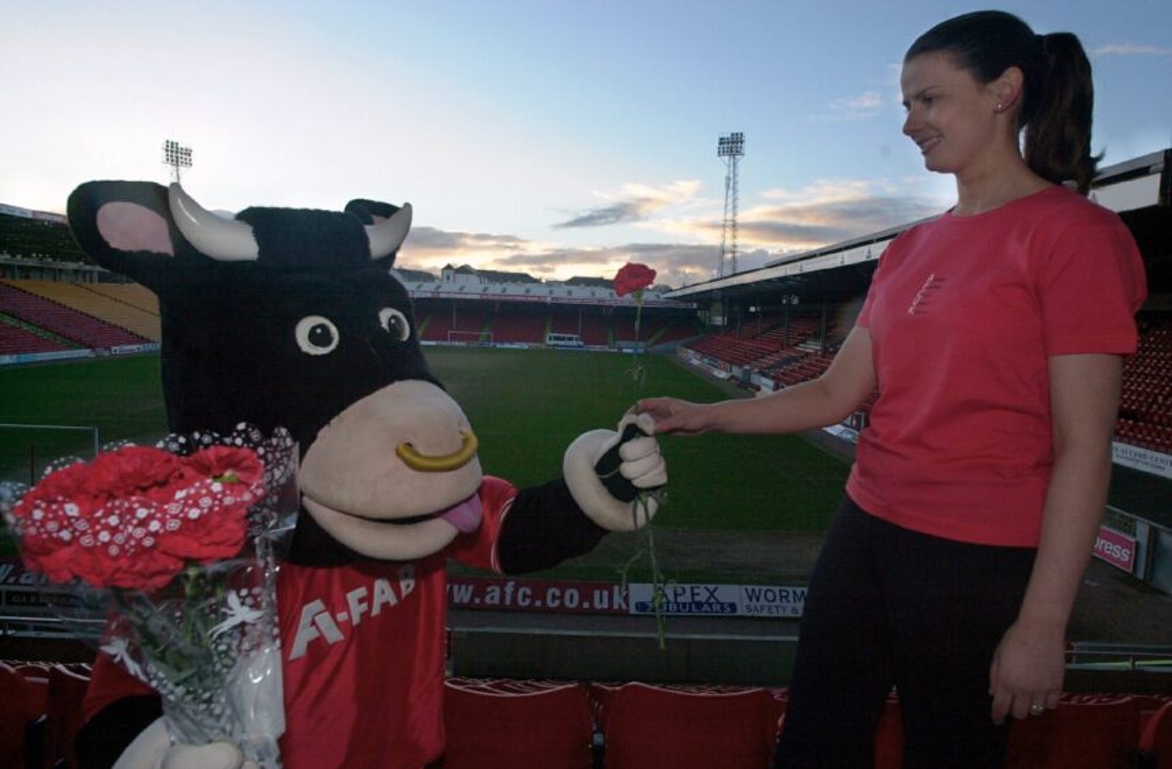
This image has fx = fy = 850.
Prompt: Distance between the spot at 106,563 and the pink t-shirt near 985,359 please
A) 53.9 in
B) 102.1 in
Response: A

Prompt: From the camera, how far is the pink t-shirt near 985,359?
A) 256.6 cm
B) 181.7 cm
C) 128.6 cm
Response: C

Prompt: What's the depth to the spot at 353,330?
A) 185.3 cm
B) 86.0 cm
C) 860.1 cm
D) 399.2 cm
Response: A

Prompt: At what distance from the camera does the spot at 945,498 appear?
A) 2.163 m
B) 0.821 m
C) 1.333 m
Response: C

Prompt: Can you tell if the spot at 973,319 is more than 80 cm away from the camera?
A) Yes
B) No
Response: A

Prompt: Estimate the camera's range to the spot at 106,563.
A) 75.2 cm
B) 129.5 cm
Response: B

